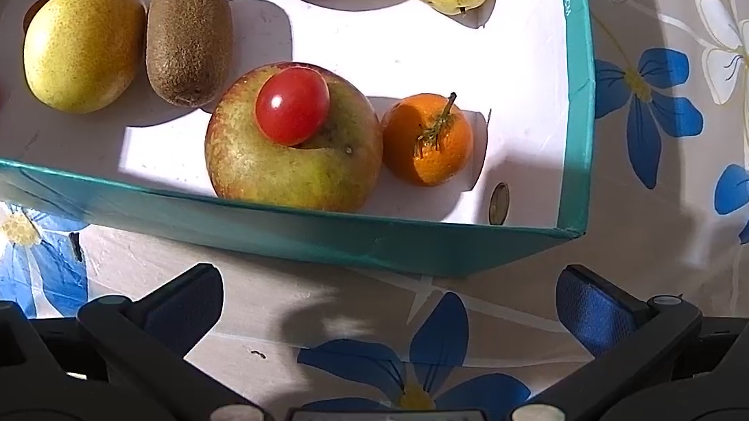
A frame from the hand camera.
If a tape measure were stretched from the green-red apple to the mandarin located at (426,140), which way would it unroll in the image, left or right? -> right
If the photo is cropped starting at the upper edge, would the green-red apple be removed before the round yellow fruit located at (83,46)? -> no
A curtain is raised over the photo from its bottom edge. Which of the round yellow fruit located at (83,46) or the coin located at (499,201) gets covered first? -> the coin
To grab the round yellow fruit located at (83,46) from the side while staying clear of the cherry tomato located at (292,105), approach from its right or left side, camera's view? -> left
